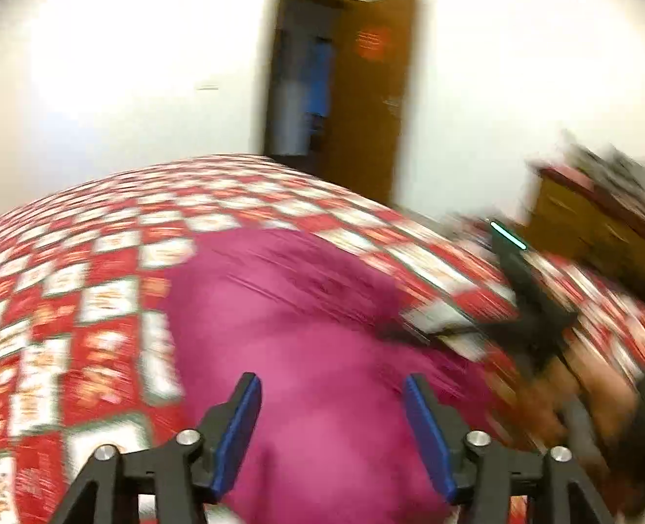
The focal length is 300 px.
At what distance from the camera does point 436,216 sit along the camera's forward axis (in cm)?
223.2

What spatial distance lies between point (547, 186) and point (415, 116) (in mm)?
1443

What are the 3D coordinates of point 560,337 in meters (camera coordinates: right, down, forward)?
(0.176, 0.049, 0.165)

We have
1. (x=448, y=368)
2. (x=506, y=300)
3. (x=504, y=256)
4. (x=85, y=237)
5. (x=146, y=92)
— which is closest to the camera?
(x=504, y=256)

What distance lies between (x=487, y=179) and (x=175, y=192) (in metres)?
1.861

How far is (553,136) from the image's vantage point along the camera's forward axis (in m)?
1.257

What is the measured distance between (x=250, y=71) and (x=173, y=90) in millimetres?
629

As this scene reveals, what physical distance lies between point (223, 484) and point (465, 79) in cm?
236.6

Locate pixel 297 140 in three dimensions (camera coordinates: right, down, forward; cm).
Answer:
(-38.8, -189.0, 438.6)

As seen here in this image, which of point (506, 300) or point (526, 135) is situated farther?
point (526, 135)

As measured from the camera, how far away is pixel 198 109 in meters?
1.920

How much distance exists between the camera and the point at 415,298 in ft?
1.327

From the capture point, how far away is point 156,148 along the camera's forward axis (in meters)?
1.845

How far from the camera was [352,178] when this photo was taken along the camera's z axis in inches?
109.40

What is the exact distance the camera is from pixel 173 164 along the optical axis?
115.4 cm

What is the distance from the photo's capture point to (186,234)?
523mm

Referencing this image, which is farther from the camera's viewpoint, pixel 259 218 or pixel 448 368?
pixel 259 218

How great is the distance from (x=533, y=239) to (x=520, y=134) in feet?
2.683

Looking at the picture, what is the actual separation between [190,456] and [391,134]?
2558mm

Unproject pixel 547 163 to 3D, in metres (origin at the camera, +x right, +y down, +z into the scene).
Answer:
(1.039, -0.505, 1.072)

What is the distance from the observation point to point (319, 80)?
3868mm

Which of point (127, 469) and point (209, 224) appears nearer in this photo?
point (127, 469)

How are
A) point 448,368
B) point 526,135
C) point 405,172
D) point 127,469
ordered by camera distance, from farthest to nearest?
point 405,172 > point 526,135 > point 448,368 > point 127,469
